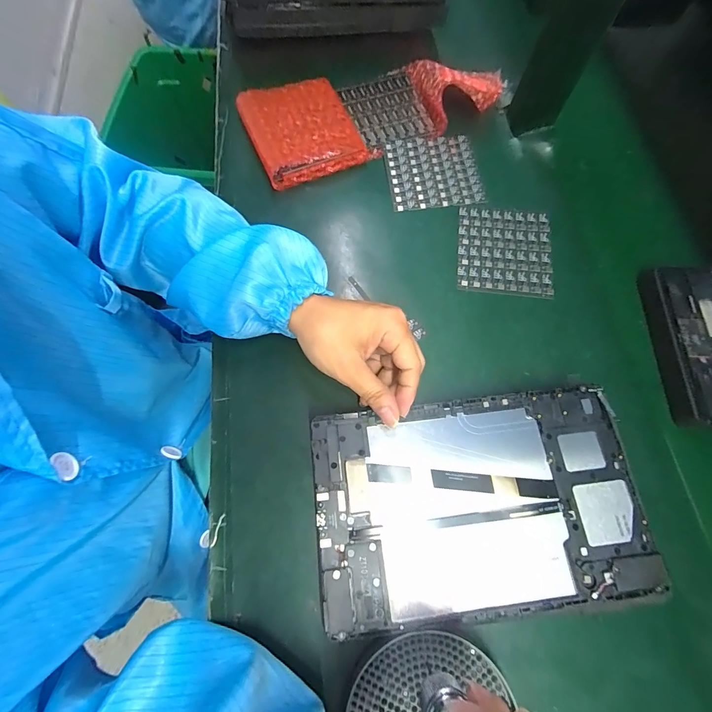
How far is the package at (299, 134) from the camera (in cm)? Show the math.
Opposite edges: (271, 185), (380, 150)
Real size ≈ 13.1 cm
Size in pixels = √((380 - 271)² + (185 - 150)²) = 114 px
Focal length ≈ 350 px
Distance from the camera = focal length × real size / size in pixels = 350 × 13.1 / 114 = 40.2 cm
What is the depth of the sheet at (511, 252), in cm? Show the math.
Opposite edges: (457, 252), (551, 252)
Real size ≈ 9.8 cm
Size in pixels = 551 - 457 = 94 px
Distance from the camera = focal length × real size / size in pixels = 350 × 9.8 / 94 = 36.5 cm
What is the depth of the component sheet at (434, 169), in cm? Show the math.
Opposite edges: (386, 173), (479, 173)
Real size ≈ 10.7 cm
Size in pixels = 479 - 386 = 93 px
Distance from the camera = focal length × real size / size in pixels = 350 × 10.7 / 93 = 40.3 cm
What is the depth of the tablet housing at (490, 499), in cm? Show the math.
Opposite edges: (316, 533), (635, 488)
Real size ≈ 24.2 cm
Size in pixels = √((635 - 316)² + (533 - 488)²) = 322 px
Distance from the camera = focal length × real size / size in pixels = 350 × 24.2 / 322 = 26.3 cm
